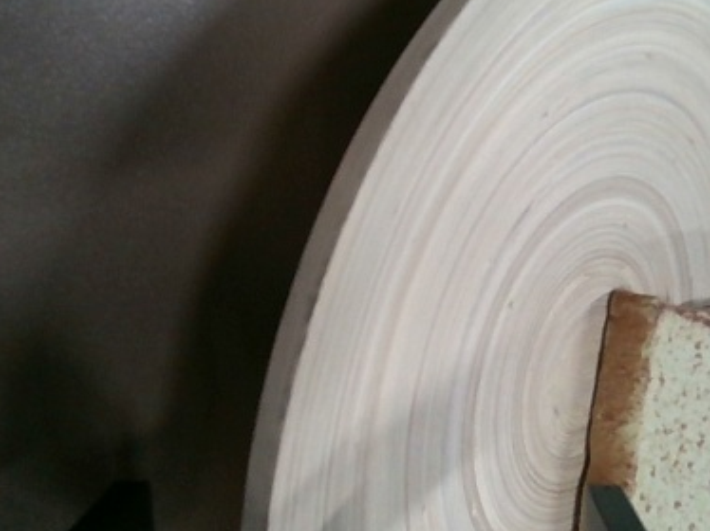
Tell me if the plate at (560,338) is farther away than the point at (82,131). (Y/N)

Y

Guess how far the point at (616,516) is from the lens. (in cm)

Looks like 13.2 cm.

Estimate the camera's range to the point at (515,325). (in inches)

The depth is 8.0 in.

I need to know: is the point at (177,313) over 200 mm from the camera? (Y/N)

N

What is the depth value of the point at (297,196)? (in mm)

Depth: 169 mm.

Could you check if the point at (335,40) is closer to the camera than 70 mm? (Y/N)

N

